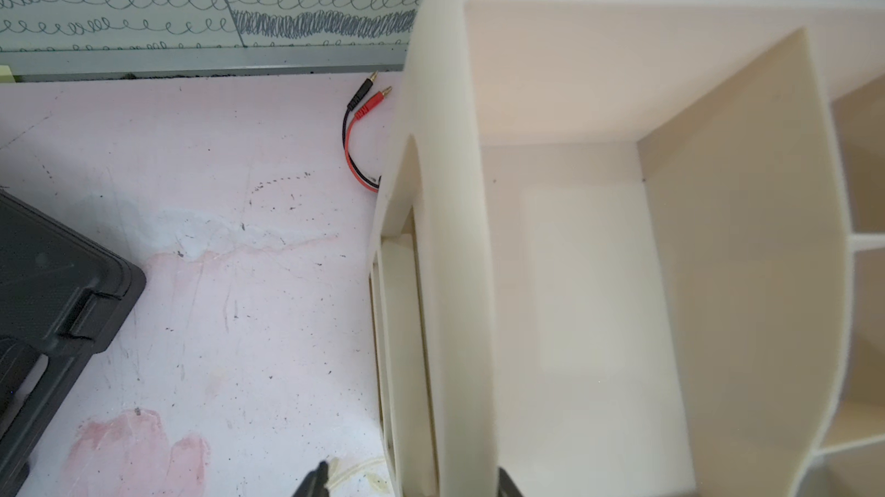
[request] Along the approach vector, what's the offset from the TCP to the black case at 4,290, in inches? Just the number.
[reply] 6.2
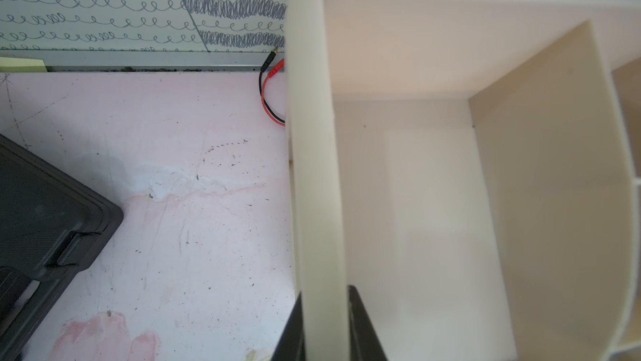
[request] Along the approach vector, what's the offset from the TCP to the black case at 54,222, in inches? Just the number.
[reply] 4.6
